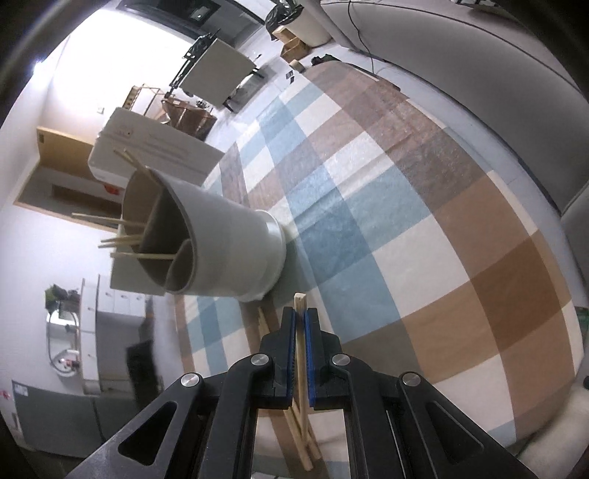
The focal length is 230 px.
The depth of the spot at x=256, y=232 is 229 mm.
When the spot at x=213, y=191 and the spot at x=279, y=190 are compared by distance to the camera, the closer is the spot at x=279, y=190.
Of the two, the spot at x=247, y=118 and the spot at x=250, y=291, the farther is the spot at x=247, y=118.
Measured in 3D, the distance from the spot at x=247, y=118 to the spot at x=256, y=232 is 1325 mm.
The spot at x=368, y=109 sits 224 mm from the camera.
The spot at x=207, y=139 and the spot at x=279, y=190 sit about 1774 mm from each other.
The camera sees the spot at x=207, y=139 at a depth of 1622 mm.
